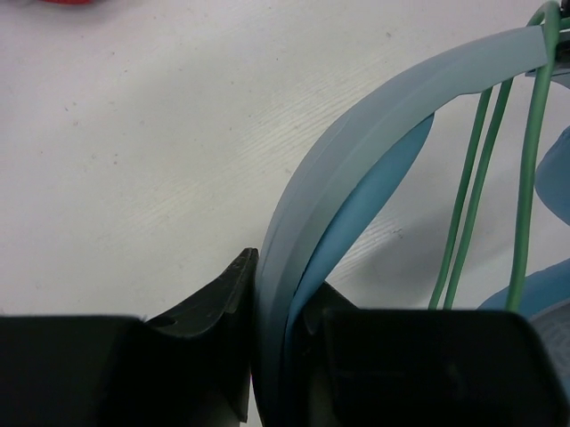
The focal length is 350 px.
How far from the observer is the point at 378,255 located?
305mm

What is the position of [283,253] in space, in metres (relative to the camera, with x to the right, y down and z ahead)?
(-0.001, 0.009, 0.085)

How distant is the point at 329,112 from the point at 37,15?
0.250 metres

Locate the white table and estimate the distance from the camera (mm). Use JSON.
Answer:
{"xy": [134, 133], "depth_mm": 289}

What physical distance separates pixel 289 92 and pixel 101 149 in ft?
0.538

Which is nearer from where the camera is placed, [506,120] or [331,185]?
[331,185]

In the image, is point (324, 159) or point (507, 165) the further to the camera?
point (507, 165)

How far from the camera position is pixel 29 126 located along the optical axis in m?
0.284

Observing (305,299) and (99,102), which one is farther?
(99,102)

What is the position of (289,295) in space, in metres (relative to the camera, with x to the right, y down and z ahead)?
(0.000, 0.019, 0.085)

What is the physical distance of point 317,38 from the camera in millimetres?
290

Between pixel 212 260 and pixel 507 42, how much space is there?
26.1 cm

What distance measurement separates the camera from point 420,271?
0.307m

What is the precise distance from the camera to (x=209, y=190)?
0.295m

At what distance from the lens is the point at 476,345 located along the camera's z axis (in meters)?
0.032

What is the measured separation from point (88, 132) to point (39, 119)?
0.041 meters

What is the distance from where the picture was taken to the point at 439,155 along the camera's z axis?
301 millimetres

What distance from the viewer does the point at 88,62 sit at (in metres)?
0.283

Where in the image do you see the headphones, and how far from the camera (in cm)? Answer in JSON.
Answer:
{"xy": [356, 169], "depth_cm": 7.8}
